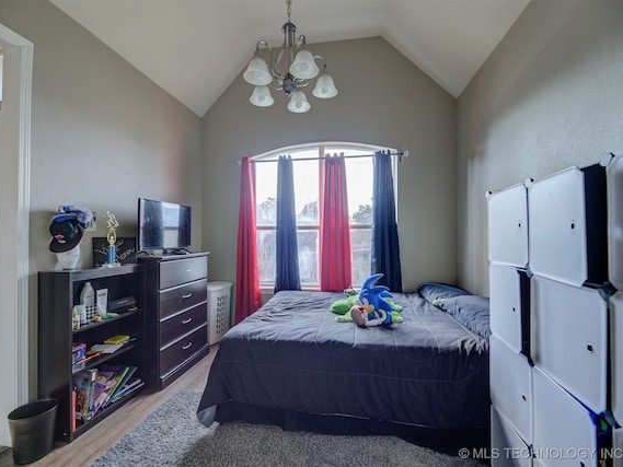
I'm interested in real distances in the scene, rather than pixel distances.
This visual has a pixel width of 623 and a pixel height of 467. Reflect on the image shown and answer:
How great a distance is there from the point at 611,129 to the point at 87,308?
3.13 meters

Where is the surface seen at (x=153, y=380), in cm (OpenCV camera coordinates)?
(-132, 123, 241)

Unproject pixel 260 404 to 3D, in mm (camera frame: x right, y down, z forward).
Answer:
(-318, 1053, 1779)

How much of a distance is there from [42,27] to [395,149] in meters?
3.24

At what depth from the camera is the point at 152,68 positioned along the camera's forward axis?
282 centimetres

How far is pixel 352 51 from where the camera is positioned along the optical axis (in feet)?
11.6

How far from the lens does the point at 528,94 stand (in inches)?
78.3

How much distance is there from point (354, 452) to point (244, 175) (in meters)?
3.05

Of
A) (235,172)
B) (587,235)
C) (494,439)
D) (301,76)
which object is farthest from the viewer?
(235,172)

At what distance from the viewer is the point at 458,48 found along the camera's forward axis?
2679 mm

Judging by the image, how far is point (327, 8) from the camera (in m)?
2.97

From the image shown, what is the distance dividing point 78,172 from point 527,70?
329cm

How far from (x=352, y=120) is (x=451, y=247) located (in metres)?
1.93

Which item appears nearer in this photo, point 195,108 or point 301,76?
point 301,76

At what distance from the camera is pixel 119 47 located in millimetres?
2466

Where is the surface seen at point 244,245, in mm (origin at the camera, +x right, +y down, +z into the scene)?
(-844, 152, 3636)

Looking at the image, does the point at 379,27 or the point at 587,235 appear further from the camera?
the point at 379,27

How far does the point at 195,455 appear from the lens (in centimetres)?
162

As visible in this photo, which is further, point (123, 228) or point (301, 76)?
point (123, 228)

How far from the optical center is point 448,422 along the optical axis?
5.30 ft

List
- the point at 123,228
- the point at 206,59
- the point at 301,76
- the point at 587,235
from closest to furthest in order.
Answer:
the point at 587,235 < the point at 301,76 < the point at 123,228 < the point at 206,59

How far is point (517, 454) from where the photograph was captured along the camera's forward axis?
1.29 m

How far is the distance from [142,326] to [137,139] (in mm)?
1738
